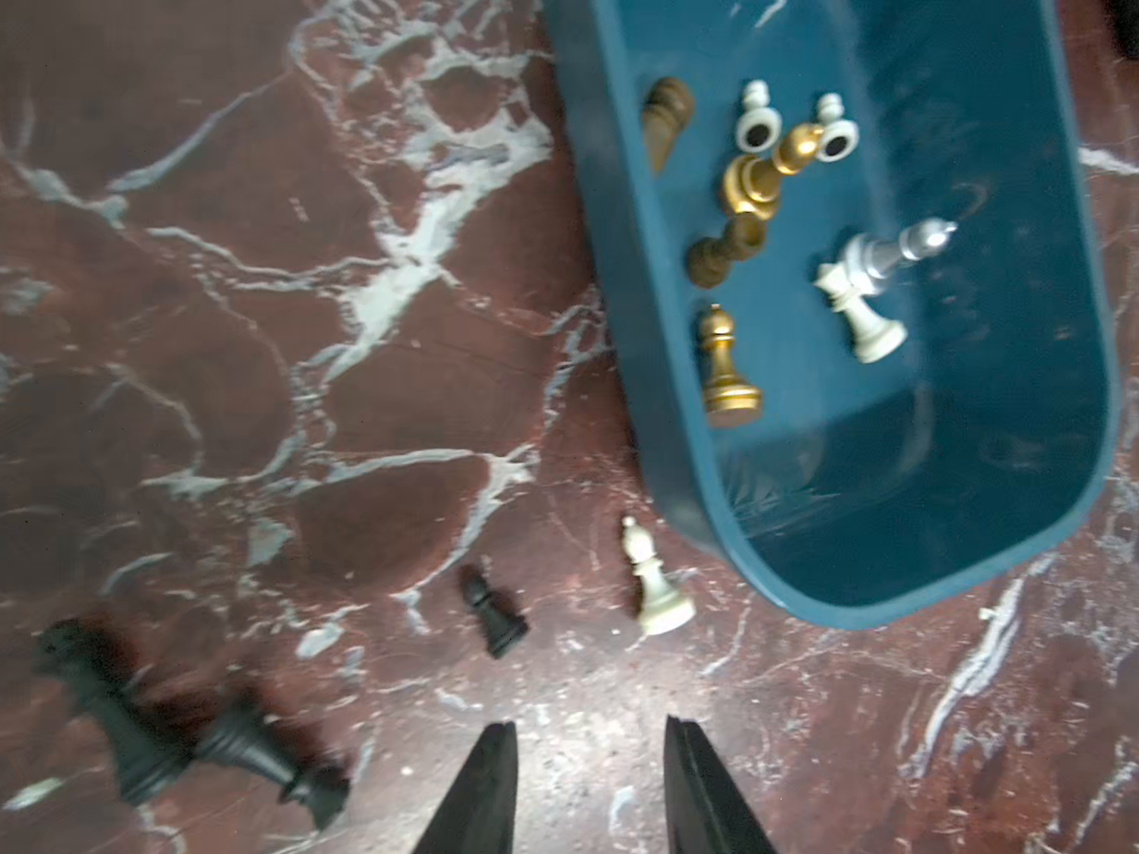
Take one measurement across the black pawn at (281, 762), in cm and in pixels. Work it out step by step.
Physical span ≈ 4.1 cm
Endpoints: (214, 722), (345, 800)
Span in the image = √((345 − 214)² + (800 − 722)²) = 152 px
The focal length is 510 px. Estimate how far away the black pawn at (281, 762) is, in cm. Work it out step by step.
Depth = focal length × physical span / span in the image = 510 × 4.1 / 152 = 13.8 cm
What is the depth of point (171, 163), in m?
0.148
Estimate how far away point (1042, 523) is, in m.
0.163
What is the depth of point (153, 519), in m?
0.143
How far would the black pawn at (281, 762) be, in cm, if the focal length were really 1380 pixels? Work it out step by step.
Depth = focal length × physical span / span in the image = 1380 × 4.1 / 152 = 37.2 cm
